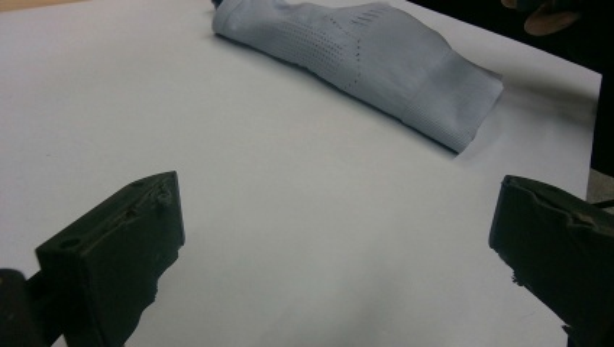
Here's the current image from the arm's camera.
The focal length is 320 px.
**Question:** Quick check: how far is the garment located at (377, 65) from point (425, 149), in mm? Roughly is fine.
**Answer:** They're about 82 mm apart.

**Question:** What's the camera depth reading for point (474, 132), in mm? Roughly is fine.
**Answer:** Its depth is about 246 mm.

**Question:** From this vantage point, how far off is point (160, 285), in mm? Roughly is fine.
**Answer:** About 143 mm.

